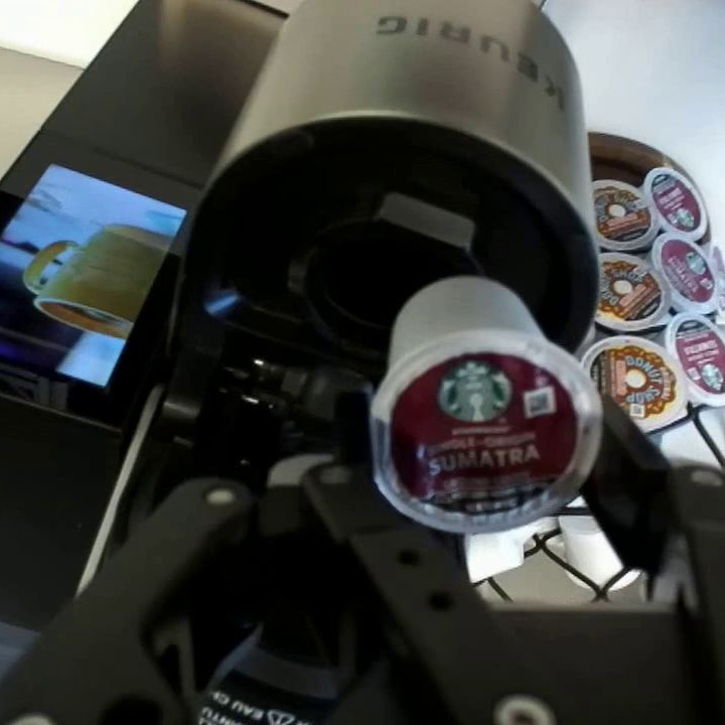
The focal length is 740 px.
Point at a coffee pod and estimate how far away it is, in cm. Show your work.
Pixel: (487, 428)
Edges: (382, 379), (600, 446)
Size in the image = √((600 - 382)² + (446 - 379)²) = 228 px
Actual size ≈ 4.6 cm
Distance = focal length × actual size / size in the image = 740 × 4.6 / 228 = 14.9 cm
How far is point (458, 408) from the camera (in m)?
0.144
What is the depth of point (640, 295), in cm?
40.1
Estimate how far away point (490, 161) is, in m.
0.181
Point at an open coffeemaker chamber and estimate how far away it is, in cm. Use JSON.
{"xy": [373, 273], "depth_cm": 22.2}
